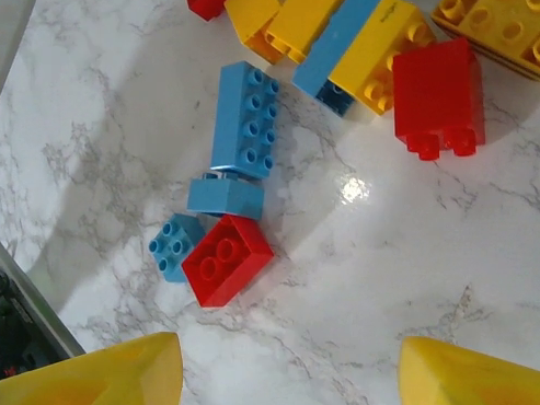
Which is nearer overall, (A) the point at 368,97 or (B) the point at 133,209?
(A) the point at 368,97

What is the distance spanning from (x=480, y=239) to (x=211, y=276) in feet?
0.475

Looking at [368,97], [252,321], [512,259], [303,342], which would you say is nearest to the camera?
[512,259]

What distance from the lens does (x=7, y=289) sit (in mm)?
432

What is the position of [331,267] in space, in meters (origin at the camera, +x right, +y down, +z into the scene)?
(0.032, 0.034, 0.227)

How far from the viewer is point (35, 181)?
44.7 centimetres

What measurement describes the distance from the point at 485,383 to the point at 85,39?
1.541ft

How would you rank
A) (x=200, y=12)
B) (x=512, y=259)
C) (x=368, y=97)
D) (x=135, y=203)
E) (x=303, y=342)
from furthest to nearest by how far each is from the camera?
1. (x=135, y=203)
2. (x=200, y=12)
3. (x=303, y=342)
4. (x=368, y=97)
5. (x=512, y=259)

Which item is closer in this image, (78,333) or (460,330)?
(460,330)

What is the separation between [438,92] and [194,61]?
0.207 meters

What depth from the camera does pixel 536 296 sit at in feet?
0.553

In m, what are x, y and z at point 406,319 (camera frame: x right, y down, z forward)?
(0.064, 0.054, 0.199)

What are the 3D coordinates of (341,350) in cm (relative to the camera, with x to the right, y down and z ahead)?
(3.6, 7.4, 21.6)

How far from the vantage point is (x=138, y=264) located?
323 mm

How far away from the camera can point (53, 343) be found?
0.374m

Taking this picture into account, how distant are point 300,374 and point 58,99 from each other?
0.378m

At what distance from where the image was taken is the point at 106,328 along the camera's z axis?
0.333 meters

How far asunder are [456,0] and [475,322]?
143 mm

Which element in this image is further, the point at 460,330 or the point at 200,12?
the point at 200,12

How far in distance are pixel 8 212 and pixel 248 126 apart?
0.358m

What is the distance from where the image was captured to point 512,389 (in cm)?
7.0

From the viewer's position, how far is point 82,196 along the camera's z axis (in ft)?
1.271

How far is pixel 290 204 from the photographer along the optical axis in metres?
0.249
